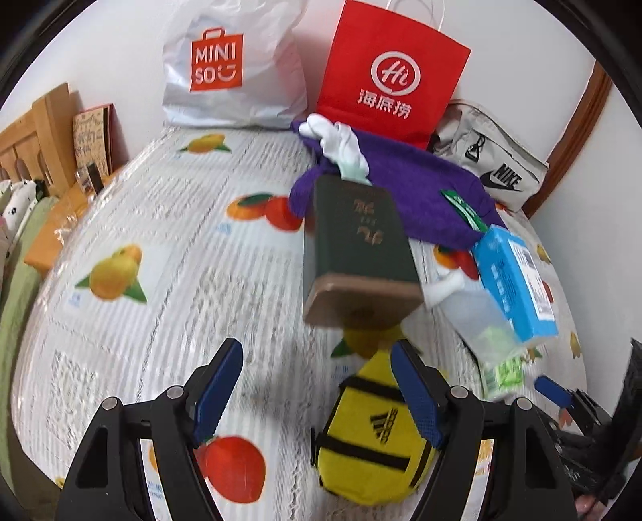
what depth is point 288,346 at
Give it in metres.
Roughly 0.183 m.

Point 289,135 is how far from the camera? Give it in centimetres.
Maybe 36.5 cm.

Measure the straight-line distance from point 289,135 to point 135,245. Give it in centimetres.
~30.2 cm

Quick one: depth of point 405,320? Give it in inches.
8.7 in or so.

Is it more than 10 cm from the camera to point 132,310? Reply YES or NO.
YES

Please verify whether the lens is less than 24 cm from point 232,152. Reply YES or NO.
NO

